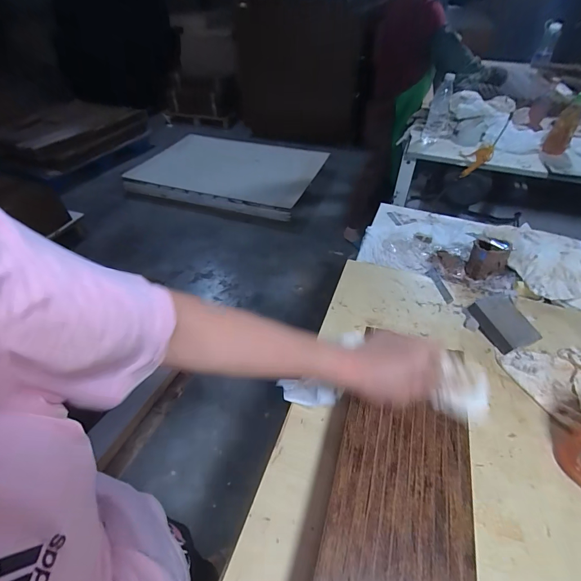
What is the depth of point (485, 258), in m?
0.655
